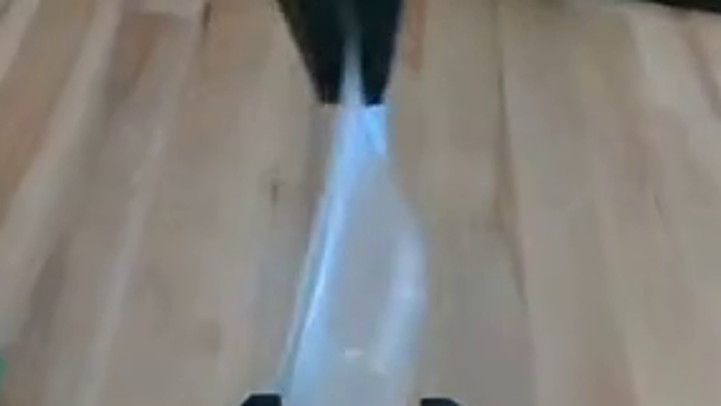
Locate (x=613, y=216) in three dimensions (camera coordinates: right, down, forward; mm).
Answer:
(123, 8, 419)

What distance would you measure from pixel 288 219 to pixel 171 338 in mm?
84

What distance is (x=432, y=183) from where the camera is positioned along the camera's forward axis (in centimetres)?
41.0

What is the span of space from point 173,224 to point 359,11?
254 millimetres

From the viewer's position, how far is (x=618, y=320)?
1.226 feet

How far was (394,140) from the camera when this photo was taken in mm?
426

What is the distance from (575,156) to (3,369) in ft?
0.983

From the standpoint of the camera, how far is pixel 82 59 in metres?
0.423

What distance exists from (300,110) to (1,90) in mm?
149

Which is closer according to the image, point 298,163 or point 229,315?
point 229,315

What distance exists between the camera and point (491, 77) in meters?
0.477

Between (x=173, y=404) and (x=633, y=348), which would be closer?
(x=173, y=404)

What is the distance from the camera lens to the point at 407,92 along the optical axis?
453 mm

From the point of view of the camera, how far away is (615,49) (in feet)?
1.693

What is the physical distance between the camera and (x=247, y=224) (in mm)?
369

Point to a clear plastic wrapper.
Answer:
(338, 300)

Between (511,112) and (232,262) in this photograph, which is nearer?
(232,262)

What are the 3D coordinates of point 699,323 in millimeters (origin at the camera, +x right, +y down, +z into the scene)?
(151, 55, 382)
